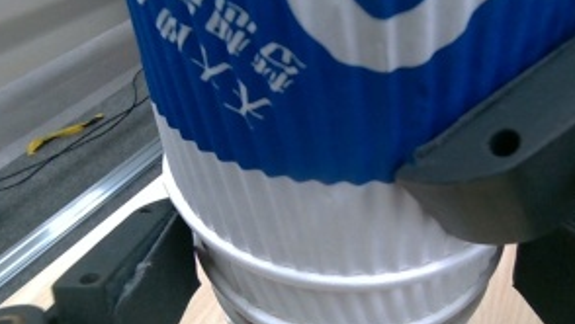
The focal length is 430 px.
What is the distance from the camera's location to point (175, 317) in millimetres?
85

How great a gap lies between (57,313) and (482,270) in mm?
73

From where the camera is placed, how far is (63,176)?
148.5cm

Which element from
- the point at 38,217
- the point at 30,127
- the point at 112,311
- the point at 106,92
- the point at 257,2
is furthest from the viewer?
the point at 106,92

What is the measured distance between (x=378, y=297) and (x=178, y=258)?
41 mm

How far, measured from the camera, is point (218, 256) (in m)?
0.079

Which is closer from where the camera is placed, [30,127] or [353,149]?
[353,149]

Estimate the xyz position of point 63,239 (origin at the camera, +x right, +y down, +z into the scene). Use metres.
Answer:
(-0.649, 0.227, 1.261)

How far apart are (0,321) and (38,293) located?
399 mm

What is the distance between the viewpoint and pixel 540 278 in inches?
3.15

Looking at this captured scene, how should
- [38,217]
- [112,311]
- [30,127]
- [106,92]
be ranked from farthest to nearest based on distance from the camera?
[106,92] → [30,127] → [38,217] → [112,311]

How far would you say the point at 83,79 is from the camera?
1.901 meters

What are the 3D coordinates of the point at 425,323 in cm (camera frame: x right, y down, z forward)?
(2.5, 3.0, 7.5)

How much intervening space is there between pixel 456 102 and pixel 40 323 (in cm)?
6.5

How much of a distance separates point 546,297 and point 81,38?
1.844m

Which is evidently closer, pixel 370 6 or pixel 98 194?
pixel 370 6

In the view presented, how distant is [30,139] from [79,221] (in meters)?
0.526

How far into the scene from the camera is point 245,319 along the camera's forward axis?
0.284ft

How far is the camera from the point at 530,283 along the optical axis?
0.084 metres

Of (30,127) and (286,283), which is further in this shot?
(30,127)

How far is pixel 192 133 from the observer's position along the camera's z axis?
0.202 ft

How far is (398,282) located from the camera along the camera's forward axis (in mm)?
65

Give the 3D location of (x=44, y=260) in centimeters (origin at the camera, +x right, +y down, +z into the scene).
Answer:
(-67.8, 27.8, 120.9)
